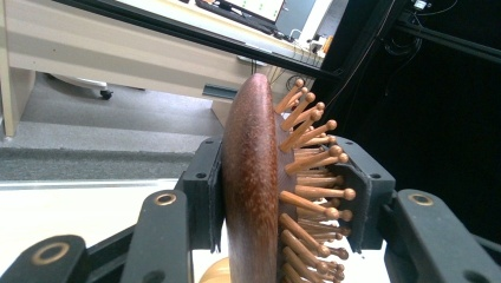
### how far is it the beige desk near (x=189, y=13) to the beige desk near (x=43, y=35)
559 millimetres

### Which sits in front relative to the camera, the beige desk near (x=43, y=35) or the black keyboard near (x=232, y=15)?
the beige desk

